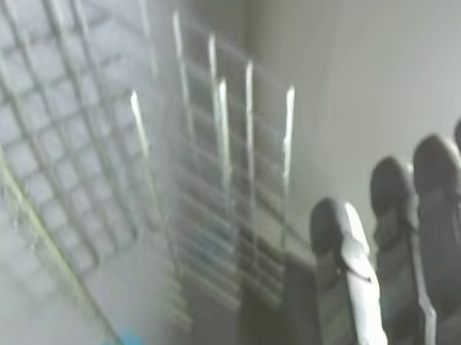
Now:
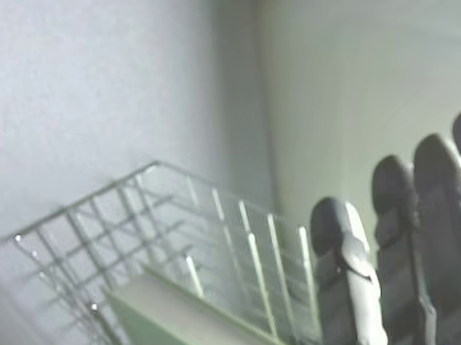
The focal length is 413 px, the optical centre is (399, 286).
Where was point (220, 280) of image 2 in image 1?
[165, 141]
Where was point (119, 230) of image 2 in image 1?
[37, 47]
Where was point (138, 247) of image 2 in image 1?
[62, 77]
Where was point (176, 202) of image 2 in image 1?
[121, 22]
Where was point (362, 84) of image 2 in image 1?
out of view
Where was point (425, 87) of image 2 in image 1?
out of view
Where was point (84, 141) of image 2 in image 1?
out of view
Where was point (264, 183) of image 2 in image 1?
[235, 28]
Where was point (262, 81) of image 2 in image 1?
out of view
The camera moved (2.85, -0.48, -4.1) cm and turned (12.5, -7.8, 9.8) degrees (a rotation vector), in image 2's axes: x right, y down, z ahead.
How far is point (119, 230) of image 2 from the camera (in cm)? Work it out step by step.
Same point in image 1: (37, 47)
Lens distortion: too large to triangulate
Estimated depth ≈ 32.7 cm
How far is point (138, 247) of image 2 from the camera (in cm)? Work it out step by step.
Same point in image 1: (62, 77)
Lens distortion: too large to triangulate
Estimated depth ≈ 35.0 cm
